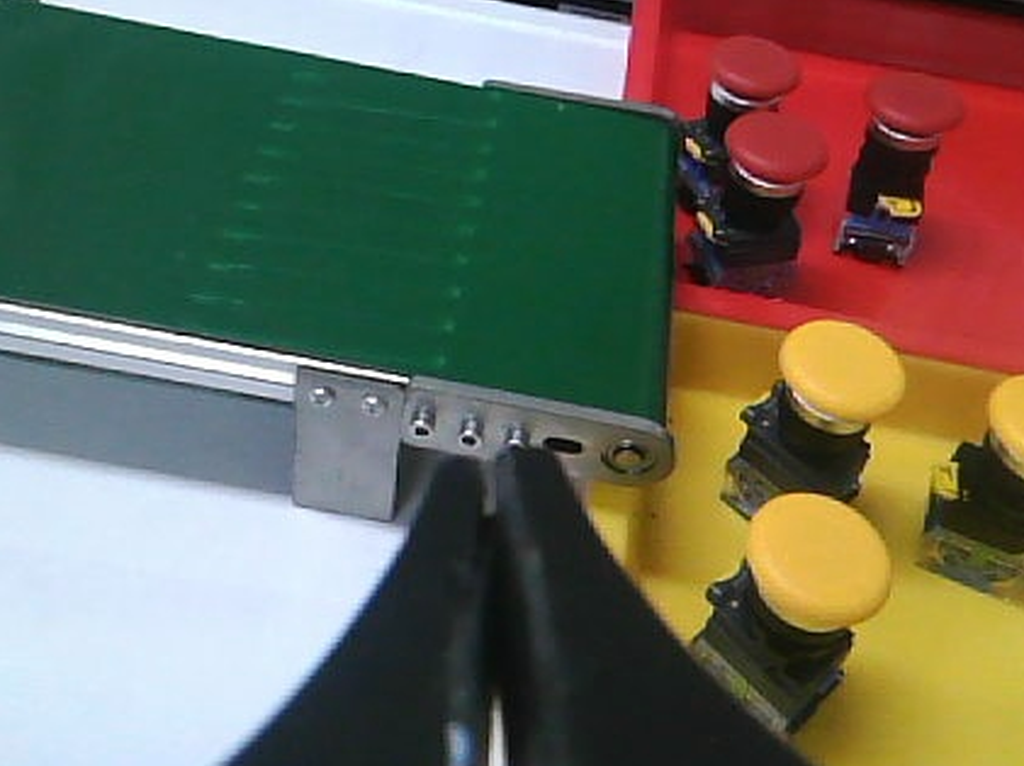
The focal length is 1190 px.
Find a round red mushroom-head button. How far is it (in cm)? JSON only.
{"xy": [915, 103], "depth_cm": 46.8}
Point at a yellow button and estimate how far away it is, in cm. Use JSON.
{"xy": [818, 558], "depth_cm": 31.0}
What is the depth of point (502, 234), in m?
0.399
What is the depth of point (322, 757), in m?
0.067
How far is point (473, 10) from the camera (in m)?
0.628
